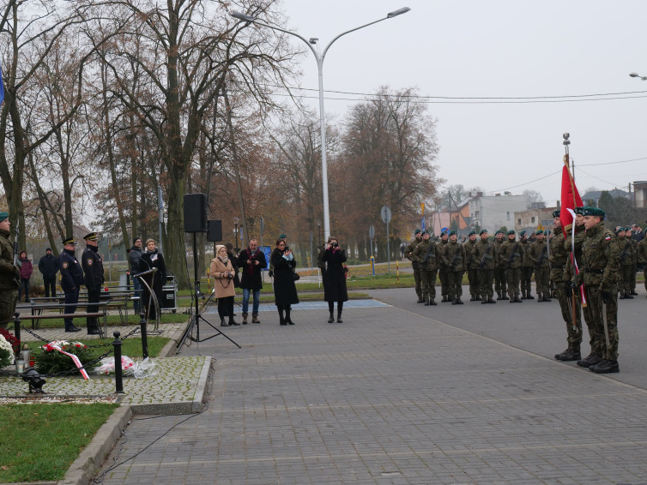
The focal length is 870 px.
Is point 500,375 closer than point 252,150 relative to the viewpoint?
Yes

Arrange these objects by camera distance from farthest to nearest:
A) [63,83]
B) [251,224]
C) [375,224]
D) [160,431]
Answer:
[375,224]
[251,224]
[63,83]
[160,431]

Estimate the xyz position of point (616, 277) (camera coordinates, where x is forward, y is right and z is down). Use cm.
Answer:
(1126, 374, 44)

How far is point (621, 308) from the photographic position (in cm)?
2131

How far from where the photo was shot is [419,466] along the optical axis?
6.72 m

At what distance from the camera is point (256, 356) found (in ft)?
47.2

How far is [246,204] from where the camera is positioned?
4991 cm

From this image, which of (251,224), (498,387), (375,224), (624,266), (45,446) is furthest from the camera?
(375,224)

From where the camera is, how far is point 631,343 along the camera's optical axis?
46.5 feet

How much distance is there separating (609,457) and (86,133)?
91.4ft

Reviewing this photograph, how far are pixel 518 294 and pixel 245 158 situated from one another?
1185cm

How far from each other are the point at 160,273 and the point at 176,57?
39.5ft

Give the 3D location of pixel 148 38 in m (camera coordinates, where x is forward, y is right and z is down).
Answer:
(31.12, -6.33, -7.38)

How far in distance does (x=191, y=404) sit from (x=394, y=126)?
58.9 m

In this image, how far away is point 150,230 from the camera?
178ft

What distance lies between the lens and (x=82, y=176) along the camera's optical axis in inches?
1467

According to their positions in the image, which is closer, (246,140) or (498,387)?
(498,387)

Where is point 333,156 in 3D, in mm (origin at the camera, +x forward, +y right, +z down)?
(73003, 824, -7233)

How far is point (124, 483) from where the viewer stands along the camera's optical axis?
644 centimetres

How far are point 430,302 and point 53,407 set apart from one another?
57.6ft

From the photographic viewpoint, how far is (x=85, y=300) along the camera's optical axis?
78.5 feet

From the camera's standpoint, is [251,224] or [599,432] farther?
[251,224]

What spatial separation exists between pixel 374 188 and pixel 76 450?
196 ft
